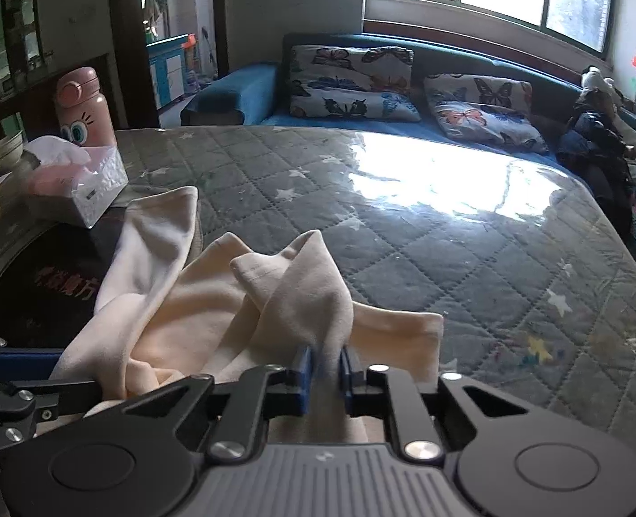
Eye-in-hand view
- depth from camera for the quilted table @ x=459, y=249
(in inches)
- 10.5 inches
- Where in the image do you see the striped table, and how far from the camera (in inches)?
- I don't see the striped table anywhere in the frame.
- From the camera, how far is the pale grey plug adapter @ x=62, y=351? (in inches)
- I'd need a view that shows the pale grey plug adapter, and this one doesn't.
